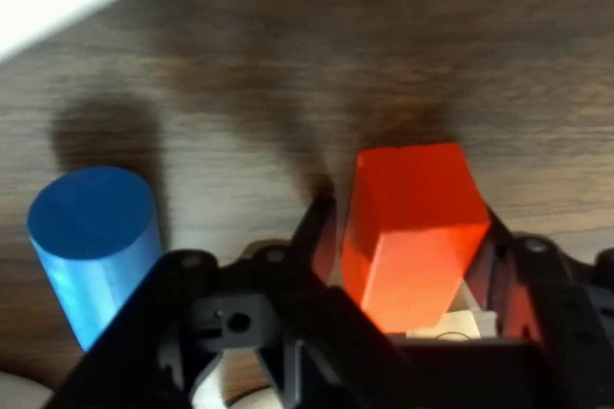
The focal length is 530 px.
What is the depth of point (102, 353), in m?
0.09
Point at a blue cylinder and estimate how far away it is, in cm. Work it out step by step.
Pixel: (96, 243)
Endpoints: (47, 275), (158, 224)
Size in pixels = sqrt((158 - 47)**2 + (275 - 224)**2) = 122 px
Physical size ~ 2.8 cm
Depth = focal length * physical size / size in pixels = 530 * 2.8 / 122 = 12.2 cm
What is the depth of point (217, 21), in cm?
11.3
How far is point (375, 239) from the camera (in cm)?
13.5
